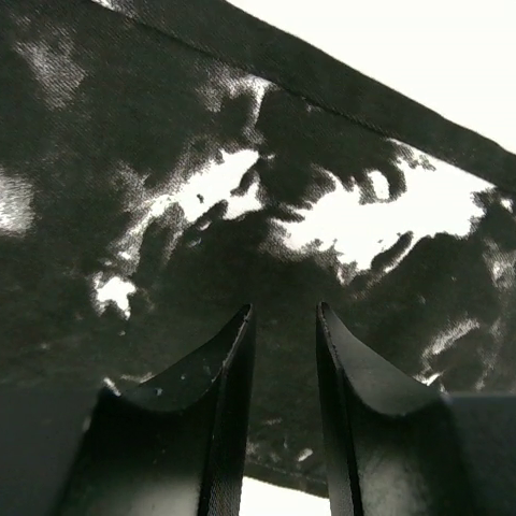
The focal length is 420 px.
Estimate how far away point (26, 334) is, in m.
0.142
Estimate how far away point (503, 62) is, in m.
0.153
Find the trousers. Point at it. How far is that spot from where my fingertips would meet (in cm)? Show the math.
Where the fingertips would meet: at (281, 312), depth ≈ 14.9 cm
Trousers: at (153, 161), depth ≈ 13.7 cm
Forward = object depth - fingertip depth = 13.7 - 14.9 = -1.2 cm
Right of the fingertips ≈ -4.2 cm
Down from the fingertips ≈ -5.1 cm
Total distance = √(forward² + right² + down²) = √((-1.2)² + (-4.2)² + (-5.1)²) = 6.7 cm
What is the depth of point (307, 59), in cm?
13.9
